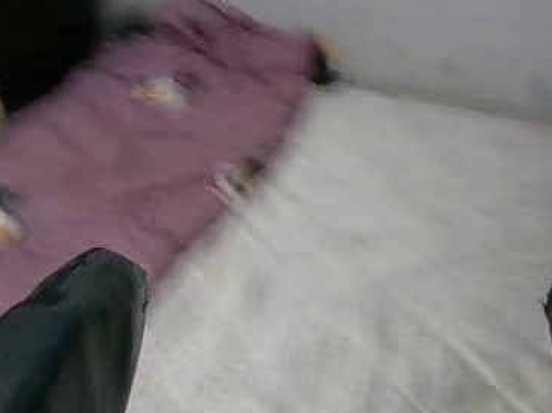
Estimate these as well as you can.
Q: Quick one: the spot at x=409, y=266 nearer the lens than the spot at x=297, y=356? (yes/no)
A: No.
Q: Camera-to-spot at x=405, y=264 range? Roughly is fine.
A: 79 cm.
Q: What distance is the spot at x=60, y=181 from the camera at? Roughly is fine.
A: 88 cm.
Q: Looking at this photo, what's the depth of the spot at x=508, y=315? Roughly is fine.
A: 72 cm.
